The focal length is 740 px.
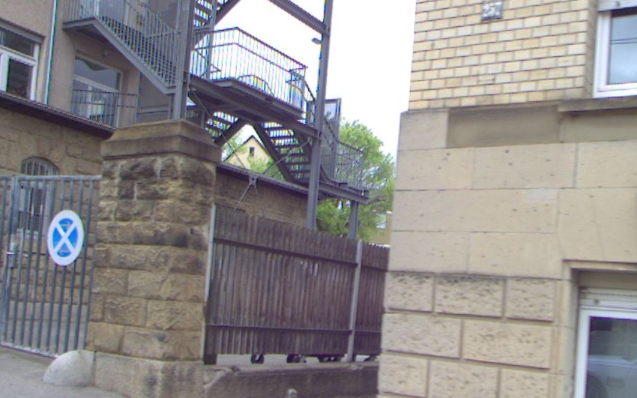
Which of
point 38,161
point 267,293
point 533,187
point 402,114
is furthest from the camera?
point 38,161

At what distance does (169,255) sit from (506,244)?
11.0 ft

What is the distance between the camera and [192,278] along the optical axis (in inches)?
289

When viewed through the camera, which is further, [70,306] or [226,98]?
[226,98]

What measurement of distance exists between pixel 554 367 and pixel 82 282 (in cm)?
1172

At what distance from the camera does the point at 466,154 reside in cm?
552

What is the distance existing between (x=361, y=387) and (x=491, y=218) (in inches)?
202

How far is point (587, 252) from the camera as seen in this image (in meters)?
4.90

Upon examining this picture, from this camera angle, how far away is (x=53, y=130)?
14.4m

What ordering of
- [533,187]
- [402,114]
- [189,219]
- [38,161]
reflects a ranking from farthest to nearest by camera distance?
[38,161] > [189,219] > [402,114] > [533,187]

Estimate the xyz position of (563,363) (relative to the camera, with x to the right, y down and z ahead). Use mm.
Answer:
(1683, 1081, 4888)

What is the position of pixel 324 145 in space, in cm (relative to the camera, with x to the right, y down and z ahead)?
(21, -143, 2145)

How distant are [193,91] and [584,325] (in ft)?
41.9

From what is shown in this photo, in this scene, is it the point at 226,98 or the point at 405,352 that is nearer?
the point at 405,352

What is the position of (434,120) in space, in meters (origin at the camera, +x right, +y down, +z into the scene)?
(0.89, -0.57, 5.68)

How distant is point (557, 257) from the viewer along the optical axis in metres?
5.01

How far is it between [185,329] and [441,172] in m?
3.07

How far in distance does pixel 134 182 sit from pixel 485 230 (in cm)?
376

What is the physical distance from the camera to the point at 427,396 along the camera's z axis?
5.37 m

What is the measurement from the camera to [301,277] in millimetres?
9012

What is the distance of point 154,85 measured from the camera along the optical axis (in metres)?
18.5

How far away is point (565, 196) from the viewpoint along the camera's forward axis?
5.04m

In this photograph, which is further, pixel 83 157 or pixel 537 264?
pixel 83 157
